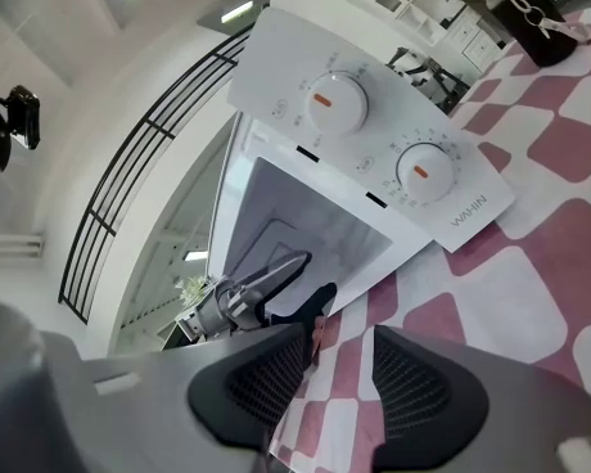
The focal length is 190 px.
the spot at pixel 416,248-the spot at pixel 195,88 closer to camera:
The spot at pixel 416,248
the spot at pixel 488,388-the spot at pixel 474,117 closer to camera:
The spot at pixel 488,388
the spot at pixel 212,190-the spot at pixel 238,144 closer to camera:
The spot at pixel 238,144
